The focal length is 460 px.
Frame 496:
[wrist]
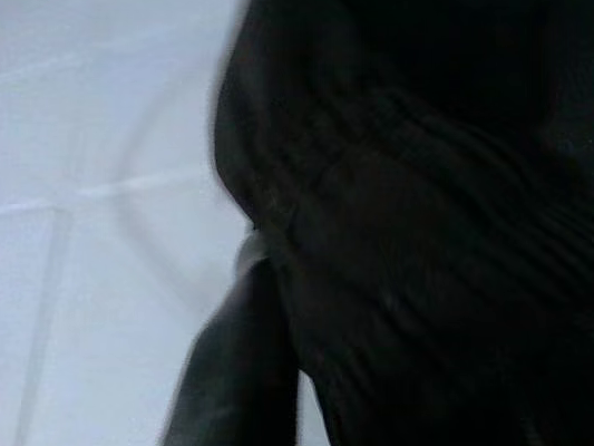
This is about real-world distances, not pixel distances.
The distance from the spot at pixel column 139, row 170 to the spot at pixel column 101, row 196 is 21 mm.
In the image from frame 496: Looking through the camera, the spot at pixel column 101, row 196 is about 214 mm away.
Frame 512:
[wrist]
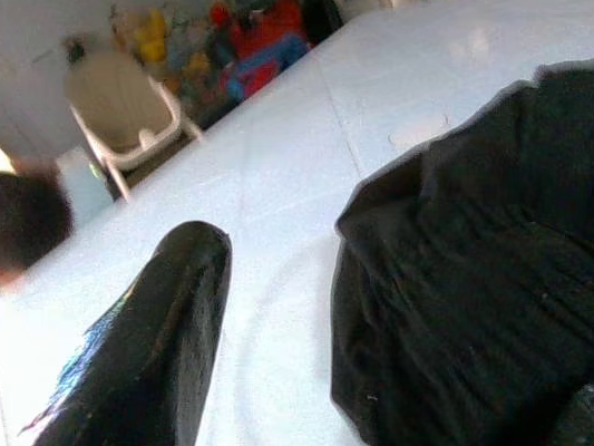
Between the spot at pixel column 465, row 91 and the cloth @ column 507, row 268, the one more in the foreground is the cloth @ column 507, row 268.
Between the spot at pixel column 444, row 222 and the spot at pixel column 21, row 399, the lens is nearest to the spot at pixel column 444, row 222.
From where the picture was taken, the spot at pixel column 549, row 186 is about 120 mm away.
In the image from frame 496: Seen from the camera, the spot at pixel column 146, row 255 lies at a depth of 187 mm.
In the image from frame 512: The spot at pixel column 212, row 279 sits 87 mm from the camera.
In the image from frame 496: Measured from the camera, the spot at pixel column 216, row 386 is 60 mm away.
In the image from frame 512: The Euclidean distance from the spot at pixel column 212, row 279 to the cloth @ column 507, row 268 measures 66 mm.
